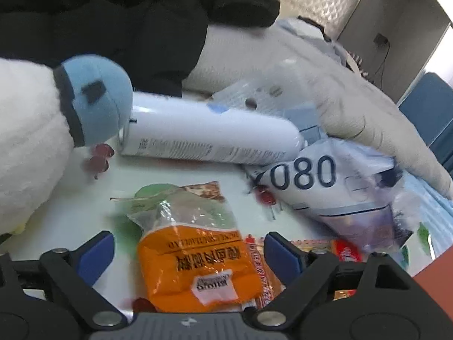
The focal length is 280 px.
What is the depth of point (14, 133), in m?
0.113
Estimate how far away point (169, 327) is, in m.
0.057
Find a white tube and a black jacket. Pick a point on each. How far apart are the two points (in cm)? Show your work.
White tube: at (171, 128), depth ≈ 24.0 cm
Black jacket: at (135, 2), depth ≈ 30.7 cm
Gap in the image plane ≈ 18.9 cm
Depth gap = 30.7 - 24.0 = 6.7 cm
Total distance = √(gap in the image plane² + depth gap²) = √(18.9² + 6.7²) = 20.1 cm
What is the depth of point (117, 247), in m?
0.195
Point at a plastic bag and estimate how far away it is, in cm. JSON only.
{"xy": [195, 262], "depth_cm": 17.6}
